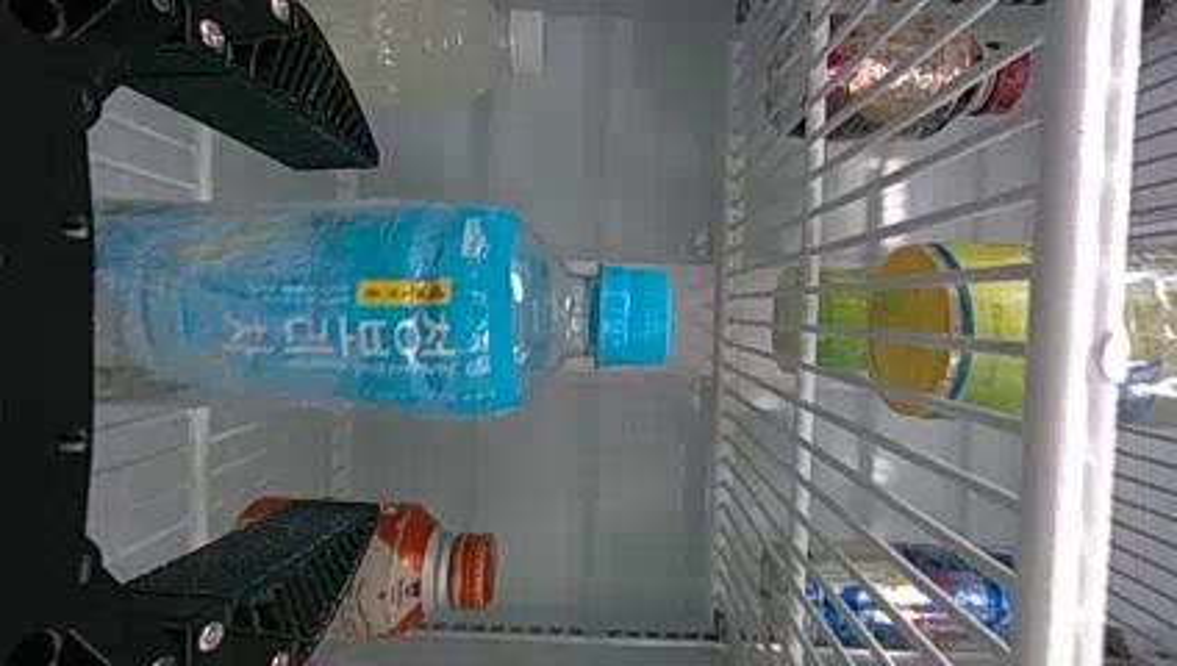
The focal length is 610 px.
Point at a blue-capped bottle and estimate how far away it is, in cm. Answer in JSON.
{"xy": [381, 303], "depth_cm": 16.0}
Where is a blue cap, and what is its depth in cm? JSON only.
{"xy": [634, 295], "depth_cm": 17.8}
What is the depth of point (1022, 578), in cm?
11.9
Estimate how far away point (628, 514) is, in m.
0.467
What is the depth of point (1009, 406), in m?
0.174
